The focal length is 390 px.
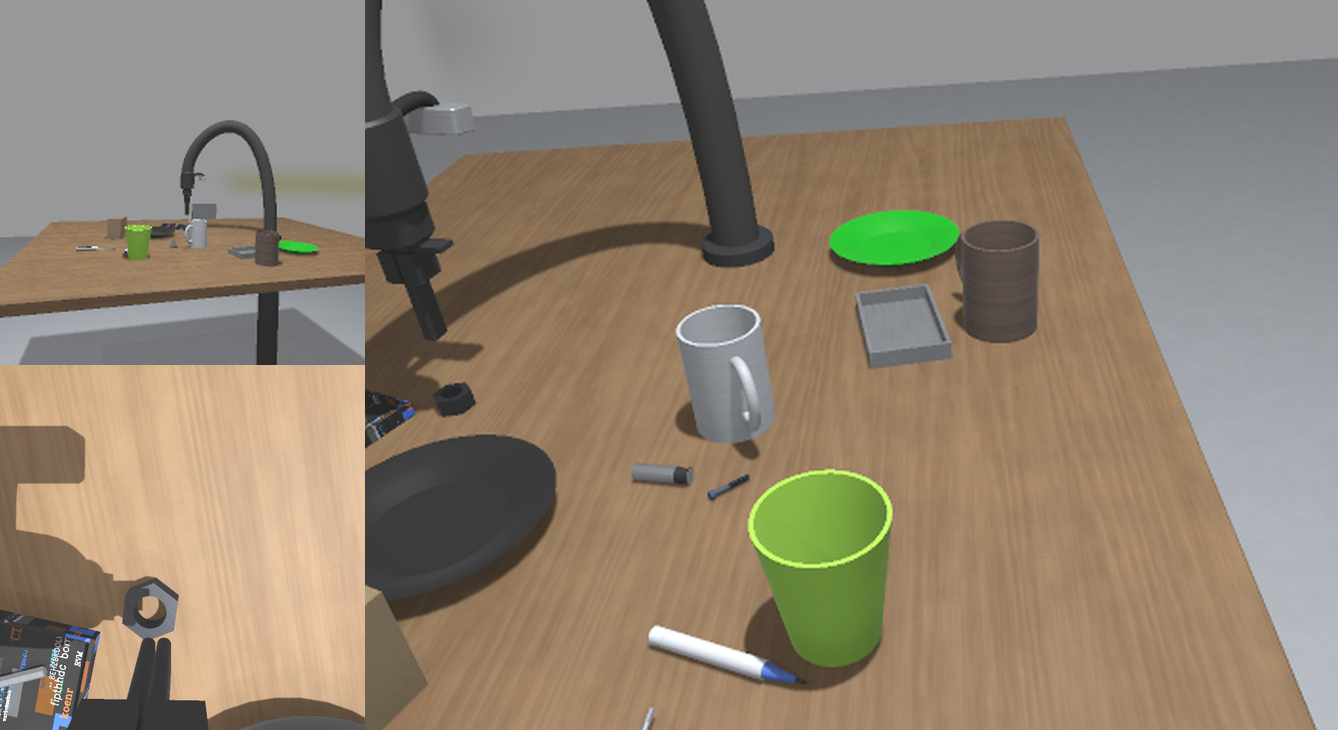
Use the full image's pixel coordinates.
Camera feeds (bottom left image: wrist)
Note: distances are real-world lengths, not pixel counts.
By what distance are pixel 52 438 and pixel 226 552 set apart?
130 millimetres

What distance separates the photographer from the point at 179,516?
0.248 m

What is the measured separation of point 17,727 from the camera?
26.5 centimetres

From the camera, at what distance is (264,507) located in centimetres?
24.6

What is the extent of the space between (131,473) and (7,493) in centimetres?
8.1

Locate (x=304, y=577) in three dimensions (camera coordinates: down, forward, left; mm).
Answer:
(19, 251, -78)

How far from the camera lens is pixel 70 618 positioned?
0.258 meters

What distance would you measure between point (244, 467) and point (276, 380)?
2.13 inches

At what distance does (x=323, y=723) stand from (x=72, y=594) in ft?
0.580

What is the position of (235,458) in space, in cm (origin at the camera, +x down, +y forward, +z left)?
(-5.5, 24.3, -3.3)

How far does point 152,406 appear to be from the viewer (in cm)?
24.0

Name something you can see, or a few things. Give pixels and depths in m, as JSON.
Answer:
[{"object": "tray", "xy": [22, 654], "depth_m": 0.258}, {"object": "nut", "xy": [143, 623], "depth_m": 0.246}]

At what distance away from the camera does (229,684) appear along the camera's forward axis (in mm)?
261

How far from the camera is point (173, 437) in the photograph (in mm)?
242

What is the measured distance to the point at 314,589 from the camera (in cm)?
25.2
